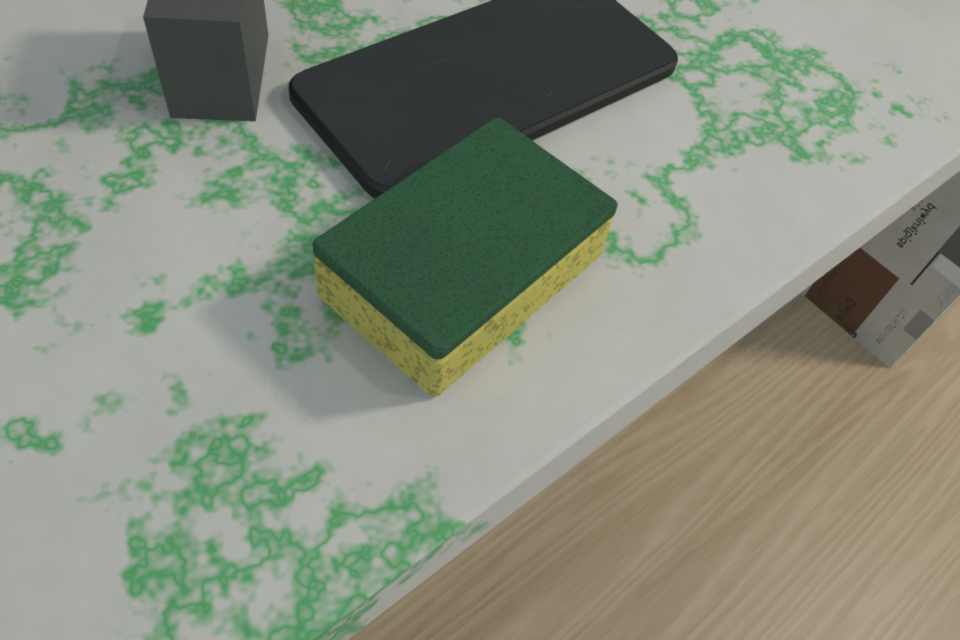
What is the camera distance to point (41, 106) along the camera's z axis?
0.330 m

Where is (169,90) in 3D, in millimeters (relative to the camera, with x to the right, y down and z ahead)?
(-118, -87, 322)

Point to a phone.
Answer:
(476, 81)

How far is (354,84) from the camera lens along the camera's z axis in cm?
34.2

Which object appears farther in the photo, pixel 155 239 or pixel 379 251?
pixel 155 239

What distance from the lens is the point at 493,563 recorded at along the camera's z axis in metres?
0.921

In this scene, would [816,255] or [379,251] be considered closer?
[379,251]

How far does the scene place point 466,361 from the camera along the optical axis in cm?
27.1

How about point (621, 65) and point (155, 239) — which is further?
point (621, 65)

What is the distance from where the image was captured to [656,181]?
13.34 inches

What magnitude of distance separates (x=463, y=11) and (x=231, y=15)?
115 millimetres

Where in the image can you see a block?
(209, 56)

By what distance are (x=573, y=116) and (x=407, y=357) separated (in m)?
0.141

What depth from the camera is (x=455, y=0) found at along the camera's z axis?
0.393 m

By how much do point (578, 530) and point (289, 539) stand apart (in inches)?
29.46

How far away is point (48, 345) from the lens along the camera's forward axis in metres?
0.271

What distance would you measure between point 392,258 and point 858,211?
0.196 meters

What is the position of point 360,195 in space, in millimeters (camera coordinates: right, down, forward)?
(-45, -47, 320)

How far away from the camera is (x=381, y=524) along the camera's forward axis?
24.8 centimetres
